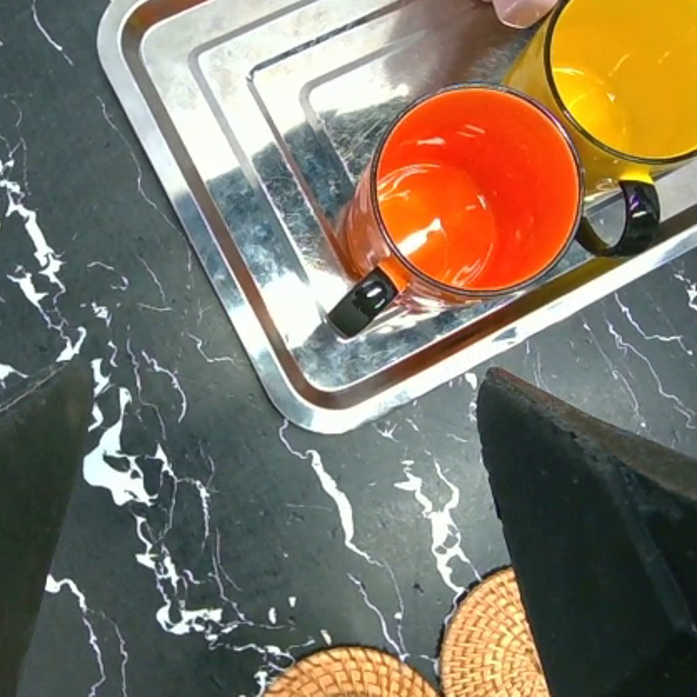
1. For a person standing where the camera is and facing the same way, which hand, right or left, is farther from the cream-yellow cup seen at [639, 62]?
left
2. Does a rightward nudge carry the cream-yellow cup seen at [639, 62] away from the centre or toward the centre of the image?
away from the centre
